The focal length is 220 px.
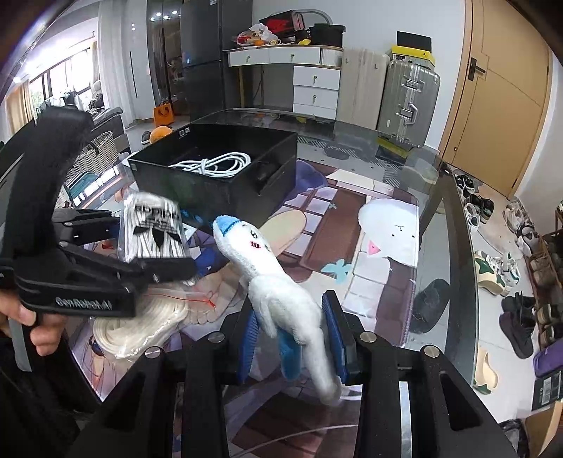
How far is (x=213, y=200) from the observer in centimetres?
16.5

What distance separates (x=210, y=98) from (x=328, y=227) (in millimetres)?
2101

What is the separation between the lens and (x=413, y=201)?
0.872 ft

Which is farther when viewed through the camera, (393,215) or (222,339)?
(393,215)

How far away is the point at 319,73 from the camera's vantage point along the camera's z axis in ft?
3.724

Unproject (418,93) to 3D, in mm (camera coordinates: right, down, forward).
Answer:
(765, -918, 903)

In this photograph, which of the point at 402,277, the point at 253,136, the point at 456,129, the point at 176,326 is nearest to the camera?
the point at 176,326

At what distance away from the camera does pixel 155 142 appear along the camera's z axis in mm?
221

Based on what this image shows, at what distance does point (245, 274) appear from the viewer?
11.5 centimetres

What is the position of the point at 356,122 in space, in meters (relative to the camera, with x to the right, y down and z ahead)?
(0.446, -0.850, 1.285)

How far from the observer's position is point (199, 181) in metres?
0.155

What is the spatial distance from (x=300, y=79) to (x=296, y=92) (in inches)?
4.58

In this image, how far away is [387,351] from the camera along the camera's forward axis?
0.067 m

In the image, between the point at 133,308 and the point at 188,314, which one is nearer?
the point at 133,308

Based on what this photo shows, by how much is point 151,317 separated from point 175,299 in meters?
0.024

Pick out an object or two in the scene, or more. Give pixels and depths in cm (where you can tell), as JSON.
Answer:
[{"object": "fuzzy white plush toy", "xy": [282, 292], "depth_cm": 10.2}, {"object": "glossy glass table", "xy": [446, 226]}]

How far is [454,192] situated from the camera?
30.7cm

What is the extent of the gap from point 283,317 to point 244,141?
22.9cm
